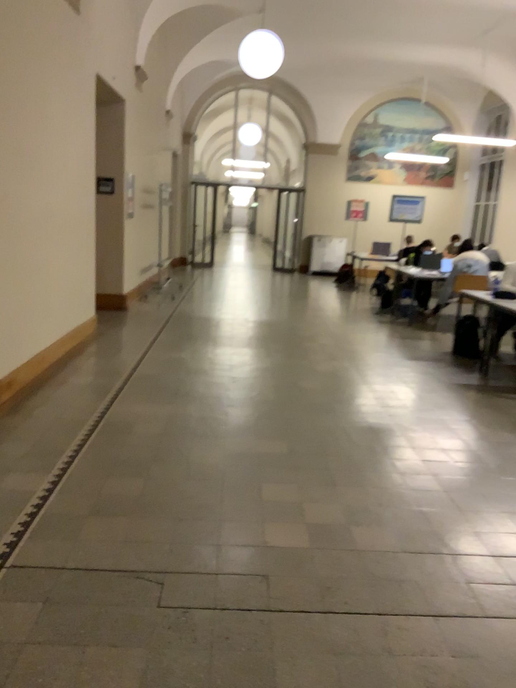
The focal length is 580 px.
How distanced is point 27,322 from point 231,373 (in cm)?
167

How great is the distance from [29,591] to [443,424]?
2938 mm

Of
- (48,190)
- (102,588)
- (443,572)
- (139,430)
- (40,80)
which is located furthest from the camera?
(48,190)

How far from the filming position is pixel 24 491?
273 centimetres

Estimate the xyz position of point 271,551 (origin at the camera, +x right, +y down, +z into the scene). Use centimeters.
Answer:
(6, 89, 240)

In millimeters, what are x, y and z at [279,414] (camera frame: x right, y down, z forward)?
(158, 544, 4043)

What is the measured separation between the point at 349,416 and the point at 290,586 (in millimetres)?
2008

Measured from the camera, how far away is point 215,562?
2295 millimetres

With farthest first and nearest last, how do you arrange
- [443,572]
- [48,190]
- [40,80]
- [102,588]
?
1. [48,190]
2. [40,80]
3. [443,572]
4. [102,588]

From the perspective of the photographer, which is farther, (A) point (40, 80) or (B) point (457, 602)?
(A) point (40, 80)

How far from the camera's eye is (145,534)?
8.02ft

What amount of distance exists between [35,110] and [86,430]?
2.21 metres

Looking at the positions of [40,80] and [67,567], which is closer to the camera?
[67,567]

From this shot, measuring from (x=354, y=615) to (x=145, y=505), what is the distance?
1.10 m

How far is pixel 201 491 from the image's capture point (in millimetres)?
2857

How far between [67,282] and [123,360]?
0.81 meters

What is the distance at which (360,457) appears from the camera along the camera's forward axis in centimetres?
341

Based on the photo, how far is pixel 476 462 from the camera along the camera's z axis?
3445 millimetres

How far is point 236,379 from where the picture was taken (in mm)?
4746

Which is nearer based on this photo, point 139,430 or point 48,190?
point 139,430

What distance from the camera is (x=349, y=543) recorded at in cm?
250

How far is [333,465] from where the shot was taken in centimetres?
328

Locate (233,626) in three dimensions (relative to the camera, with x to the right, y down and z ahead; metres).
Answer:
(-0.08, 0.98, 1.96)
